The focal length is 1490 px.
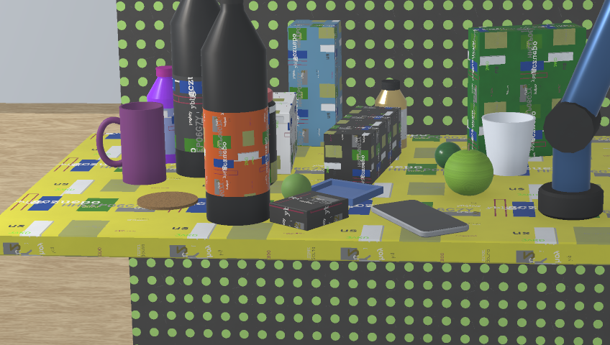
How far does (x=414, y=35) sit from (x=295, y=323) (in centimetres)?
61.1

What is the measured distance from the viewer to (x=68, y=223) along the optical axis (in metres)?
2.032

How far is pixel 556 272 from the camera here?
2.824 m

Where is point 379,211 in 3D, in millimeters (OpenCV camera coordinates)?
(102, 54, 2034)

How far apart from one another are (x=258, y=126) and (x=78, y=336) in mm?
1954

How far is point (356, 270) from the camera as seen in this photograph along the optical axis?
2867 mm

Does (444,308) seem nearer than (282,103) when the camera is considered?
No

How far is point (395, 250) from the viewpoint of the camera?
192.9 cm

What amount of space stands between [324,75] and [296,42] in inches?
2.73

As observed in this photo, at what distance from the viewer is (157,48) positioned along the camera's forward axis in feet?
9.197

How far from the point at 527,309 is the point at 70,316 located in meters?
1.397

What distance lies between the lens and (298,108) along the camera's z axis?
8.003 feet

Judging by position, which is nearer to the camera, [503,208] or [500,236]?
[500,236]

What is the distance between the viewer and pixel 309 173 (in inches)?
89.58

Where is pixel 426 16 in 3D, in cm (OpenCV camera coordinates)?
(22.2, -28.7, 273.2)

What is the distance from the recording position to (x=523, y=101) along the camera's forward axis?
7.635ft

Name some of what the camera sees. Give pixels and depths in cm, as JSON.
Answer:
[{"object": "bottle", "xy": [235, 120], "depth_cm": 196.9}, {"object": "tray", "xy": [348, 190], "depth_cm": 216.3}]

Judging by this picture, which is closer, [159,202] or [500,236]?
[500,236]
